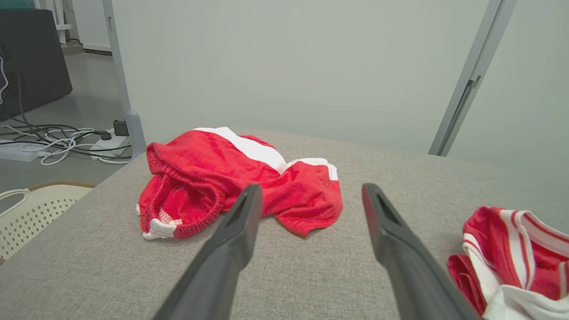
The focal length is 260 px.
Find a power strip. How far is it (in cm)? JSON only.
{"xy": [118, 142], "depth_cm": 109.5}
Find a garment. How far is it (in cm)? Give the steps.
Position in the image: (213, 161)
Endpoints: (149, 183), (338, 181)
Apparent size = √((338 - 149)² + (183 - 181)²) = 189 px
Real size ≈ 21.6 cm
Depth = focal length × real size / apparent size = 260 × 21.6 / 189 = 29.7 cm
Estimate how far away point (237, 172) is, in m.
0.281
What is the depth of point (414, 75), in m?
0.704
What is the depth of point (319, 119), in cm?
77.8
